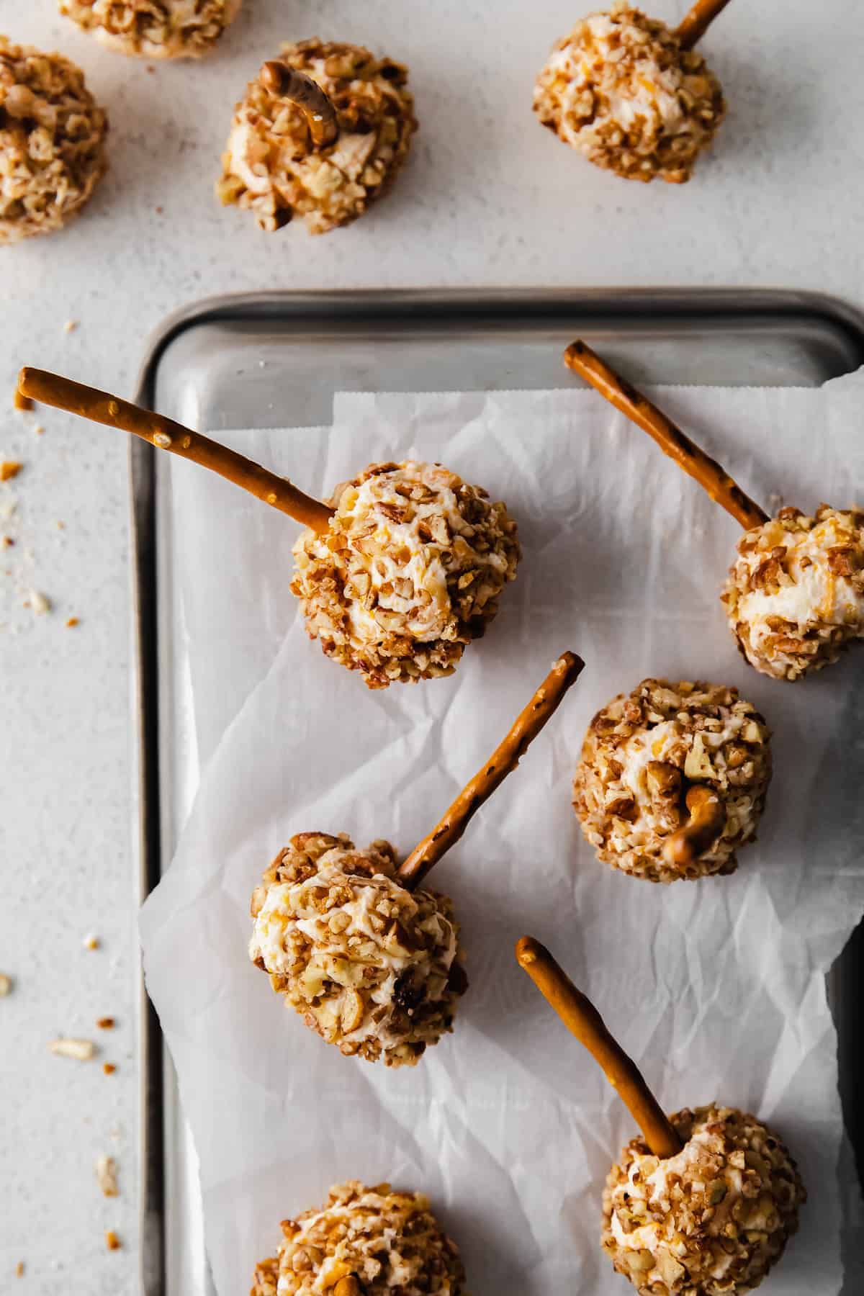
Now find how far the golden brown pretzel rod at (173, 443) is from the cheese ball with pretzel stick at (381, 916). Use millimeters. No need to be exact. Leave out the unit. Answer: 88
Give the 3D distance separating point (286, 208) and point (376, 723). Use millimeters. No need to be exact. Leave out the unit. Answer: 97
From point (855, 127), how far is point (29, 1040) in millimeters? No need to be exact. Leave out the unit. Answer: 239
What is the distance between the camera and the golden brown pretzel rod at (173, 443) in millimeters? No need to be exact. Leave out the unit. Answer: 325
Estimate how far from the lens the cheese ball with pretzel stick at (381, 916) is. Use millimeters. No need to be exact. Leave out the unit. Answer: 327
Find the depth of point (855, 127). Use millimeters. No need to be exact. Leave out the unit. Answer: 372
